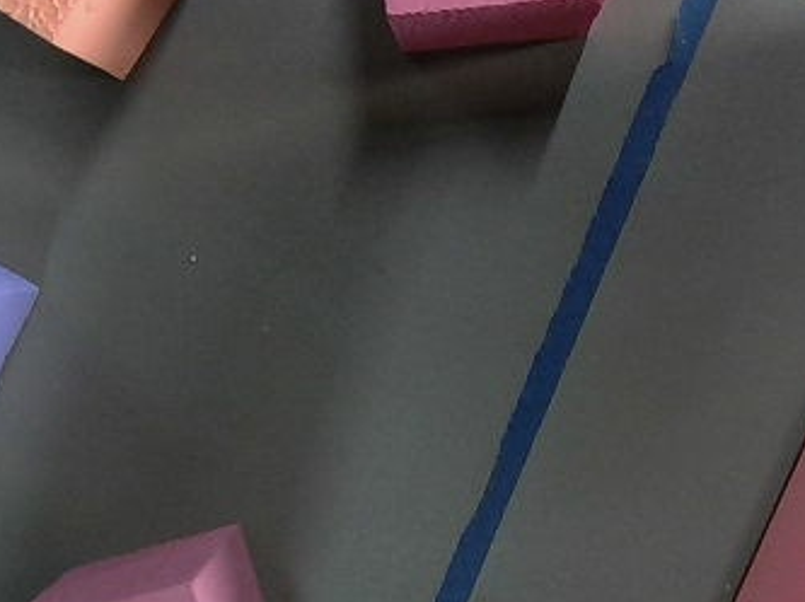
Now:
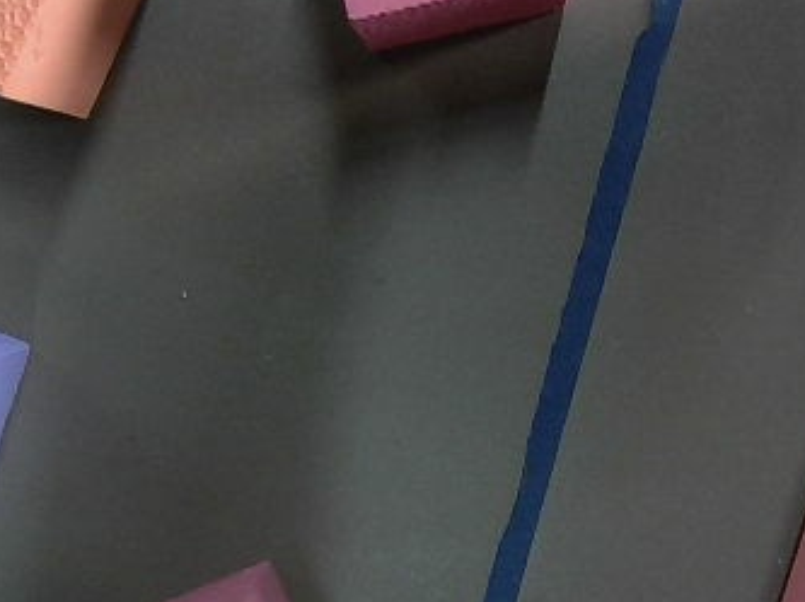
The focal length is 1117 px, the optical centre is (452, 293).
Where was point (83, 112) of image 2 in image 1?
[122, 72]
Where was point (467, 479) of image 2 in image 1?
[439, 469]
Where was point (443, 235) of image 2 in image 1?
[447, 233]
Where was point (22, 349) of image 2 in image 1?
[31, 290]
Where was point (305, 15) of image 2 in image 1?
[344, 10]
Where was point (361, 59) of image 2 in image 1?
[390, 57]
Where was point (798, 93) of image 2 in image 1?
[798, 142]
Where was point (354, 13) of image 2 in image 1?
[392, 9]
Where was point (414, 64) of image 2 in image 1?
[440, 68]
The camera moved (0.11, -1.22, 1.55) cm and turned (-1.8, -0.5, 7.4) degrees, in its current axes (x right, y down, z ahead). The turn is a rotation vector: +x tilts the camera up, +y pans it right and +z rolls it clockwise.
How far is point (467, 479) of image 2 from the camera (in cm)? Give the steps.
Same point in image 1: (439, 469)
Lens distortion: small
Corrected for the turn = (439, 469) rotated by (1.8, 0.5, -7.4) degrees = (469, 433)
Shift in y = 433 − 479 = -46 px
Pixels from centre = 433 − 293 = 140 px
Depth = (focal length × move down − pixels from centre × move ahead) / shift = (1117 × (-1.22) − 140 × 1.55) / (-46) = (-1362.74 − 217) / (-46) = -1579.74 / (-46) = 34.3 cm
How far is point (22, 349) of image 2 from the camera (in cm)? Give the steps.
Same point in image 1: (31, 290)
Lens distortion: small
Corrected for the turn = (31, 290) rotated by (1.8, 0.5, -7.4) degrees = (43, 309)
Shift in y = 309 − 349 = -40 px
Pixels from centre = 309 − 293 = 16 px
Depth = (focal length × move down − pixels from centre × move ahead) / shift = (1117 × (-1.22) − 16 × 1.55) / (-40) = (-1362.74 − 24.8) / (-40) = -1387.54 / (-40) = 34.7 cm
